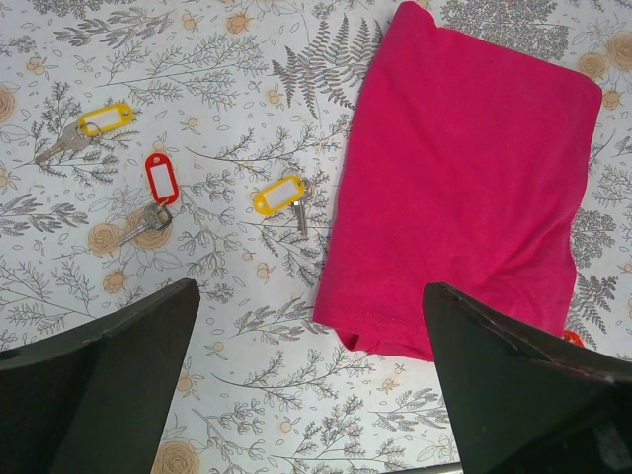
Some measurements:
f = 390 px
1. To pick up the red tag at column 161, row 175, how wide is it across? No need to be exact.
22 millimetres
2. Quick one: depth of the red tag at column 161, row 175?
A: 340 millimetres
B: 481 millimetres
A
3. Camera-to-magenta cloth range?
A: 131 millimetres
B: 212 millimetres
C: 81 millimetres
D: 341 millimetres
D
